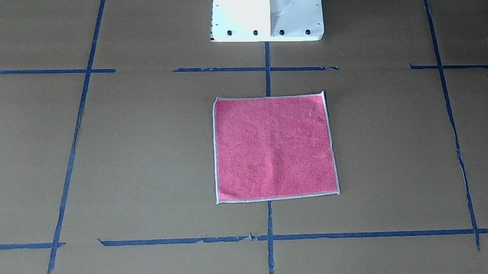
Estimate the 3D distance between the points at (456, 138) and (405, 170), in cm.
14.3
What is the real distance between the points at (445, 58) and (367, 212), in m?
0.441
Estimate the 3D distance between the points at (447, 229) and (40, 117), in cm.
86.5
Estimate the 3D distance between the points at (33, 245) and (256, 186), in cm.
42.3
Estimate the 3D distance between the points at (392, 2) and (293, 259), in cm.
70.5
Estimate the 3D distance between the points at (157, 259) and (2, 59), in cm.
59.7
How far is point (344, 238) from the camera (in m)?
0.839
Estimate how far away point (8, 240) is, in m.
0.808
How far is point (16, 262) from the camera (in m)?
0.792
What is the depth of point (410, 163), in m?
0.916
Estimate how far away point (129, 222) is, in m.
0.834
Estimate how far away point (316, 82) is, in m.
0.990
